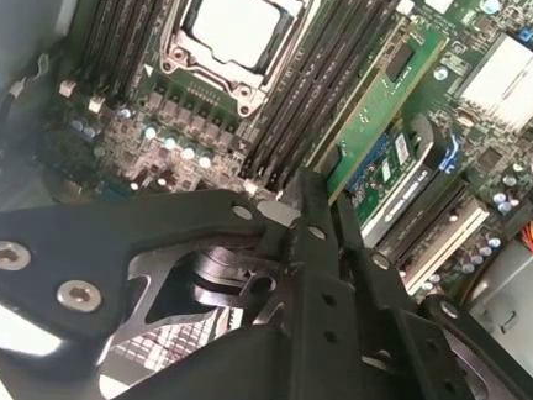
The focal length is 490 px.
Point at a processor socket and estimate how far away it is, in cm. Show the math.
Pixel: (244, 8)
Endpoints: (173, 3), (299, 45)
Apparent size = √((299 - 173)² + (45 - 3)²) = 133 px
Real size ≈ 7.7 cm
Depth = focal length · real size / apparent size = 490 · 7.7 / 133 = 28.4 cm
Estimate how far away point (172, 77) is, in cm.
31.4
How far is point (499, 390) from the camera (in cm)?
10.5
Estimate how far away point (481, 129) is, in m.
0.310
